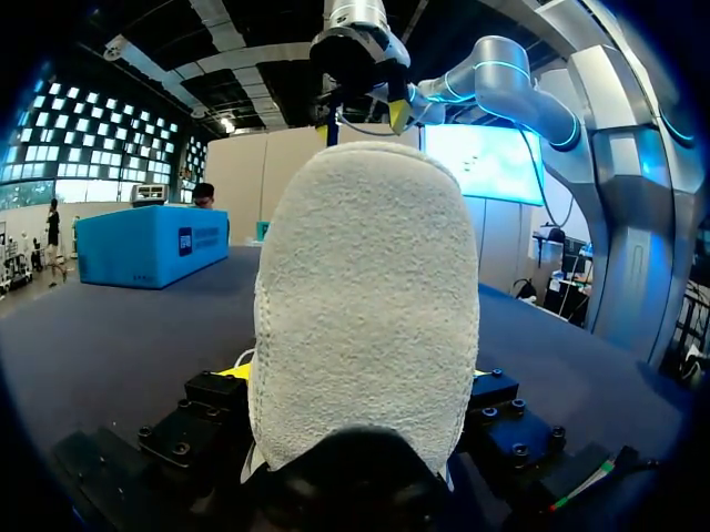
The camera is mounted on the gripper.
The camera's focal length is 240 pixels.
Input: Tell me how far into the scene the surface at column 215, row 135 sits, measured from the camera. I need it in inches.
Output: around 182.7 inches
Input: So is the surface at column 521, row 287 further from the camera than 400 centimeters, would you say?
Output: no
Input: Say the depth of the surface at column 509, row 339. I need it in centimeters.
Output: around 21.5 centimeters
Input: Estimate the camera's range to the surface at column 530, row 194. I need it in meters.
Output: around 1.405 meters
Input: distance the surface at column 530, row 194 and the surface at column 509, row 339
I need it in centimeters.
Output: around 185.7 centimeters
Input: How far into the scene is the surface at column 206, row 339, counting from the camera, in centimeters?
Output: around 18.7 centimeters
